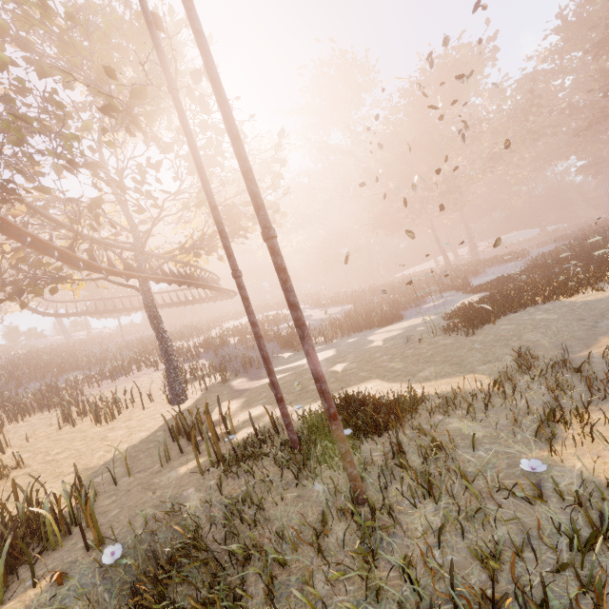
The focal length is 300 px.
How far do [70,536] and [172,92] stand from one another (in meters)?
9.08

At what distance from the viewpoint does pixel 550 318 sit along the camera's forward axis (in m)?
9.52

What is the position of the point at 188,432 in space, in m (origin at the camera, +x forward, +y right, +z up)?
(8.65, -3.28, -3.64)

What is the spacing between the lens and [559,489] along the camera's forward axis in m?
3.28

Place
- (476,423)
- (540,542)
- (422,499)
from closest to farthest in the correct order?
(540,542)
(422,499)
(476,423)

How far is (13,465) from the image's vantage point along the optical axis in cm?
1130

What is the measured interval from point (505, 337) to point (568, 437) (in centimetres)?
556

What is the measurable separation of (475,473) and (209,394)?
43.8 feet

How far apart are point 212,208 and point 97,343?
5130cm

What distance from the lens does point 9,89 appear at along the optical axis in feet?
43.0

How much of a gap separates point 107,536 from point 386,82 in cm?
7458

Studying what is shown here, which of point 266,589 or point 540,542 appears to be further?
point 266,589

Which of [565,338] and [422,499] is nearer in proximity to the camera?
[422,499]

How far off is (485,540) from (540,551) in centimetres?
43

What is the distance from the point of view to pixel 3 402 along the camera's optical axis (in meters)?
19.0

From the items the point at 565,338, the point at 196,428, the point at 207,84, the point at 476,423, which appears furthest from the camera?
the point at 207,84

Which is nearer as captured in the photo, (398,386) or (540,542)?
(540,542)

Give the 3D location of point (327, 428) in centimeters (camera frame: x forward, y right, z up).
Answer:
(582, 45, -237)

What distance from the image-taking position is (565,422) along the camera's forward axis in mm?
4645

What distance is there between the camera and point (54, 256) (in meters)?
11.7

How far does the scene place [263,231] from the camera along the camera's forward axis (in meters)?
4.11

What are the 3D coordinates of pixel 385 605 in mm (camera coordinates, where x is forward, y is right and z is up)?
(2738, 732, -2708)

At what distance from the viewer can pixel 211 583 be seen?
148 inches
